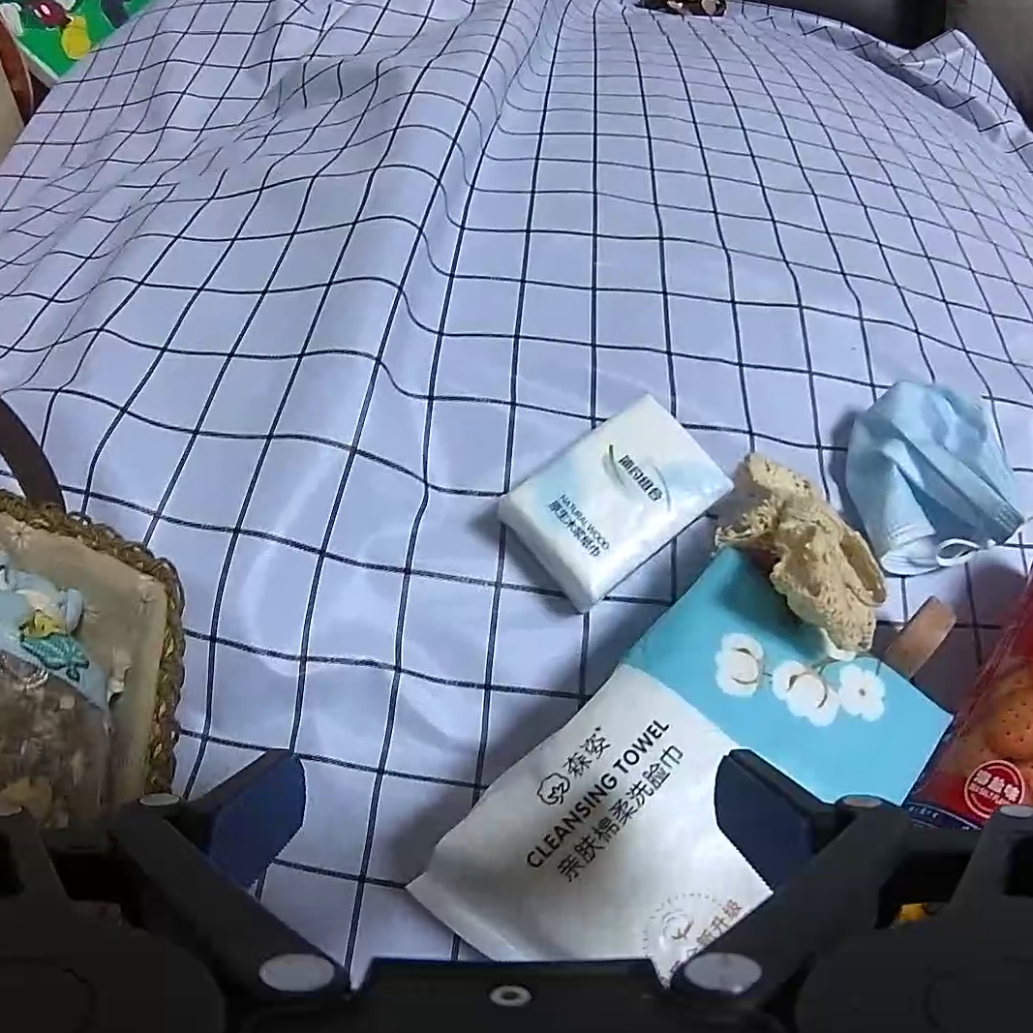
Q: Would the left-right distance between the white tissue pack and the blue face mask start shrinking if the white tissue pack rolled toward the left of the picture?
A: no
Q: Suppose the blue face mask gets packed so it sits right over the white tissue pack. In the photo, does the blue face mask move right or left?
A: left
